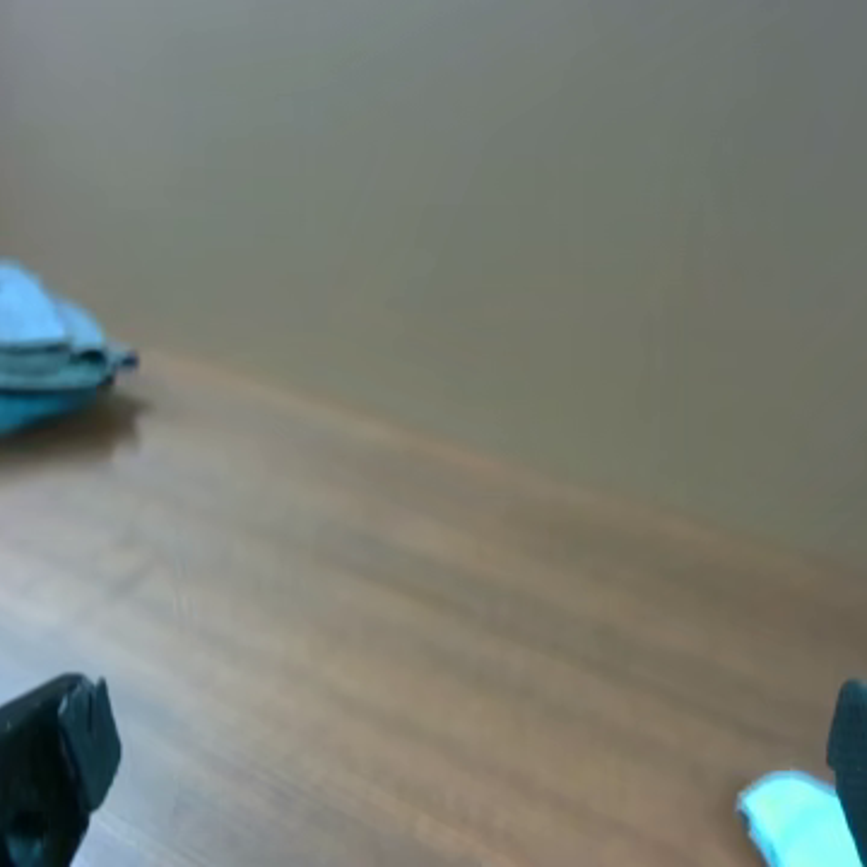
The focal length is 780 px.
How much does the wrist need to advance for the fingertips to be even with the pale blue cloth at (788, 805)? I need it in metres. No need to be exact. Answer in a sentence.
In the gripper's forward direction, the gap from the tips to the pale blue cloth at (788, 805) measures 0.18m.
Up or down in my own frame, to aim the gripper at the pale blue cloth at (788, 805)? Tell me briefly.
Shift down.
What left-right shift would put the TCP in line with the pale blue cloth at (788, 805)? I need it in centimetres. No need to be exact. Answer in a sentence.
Measured sideways from the fingers, the position of the pale blue cloth at (788, 805) is 14cm to the right.
